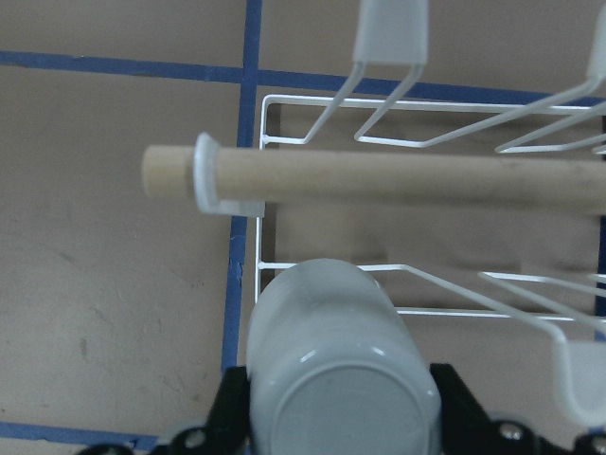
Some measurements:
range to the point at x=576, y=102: 28 cm
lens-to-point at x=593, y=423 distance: 12 cm
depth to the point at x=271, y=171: 11 cm
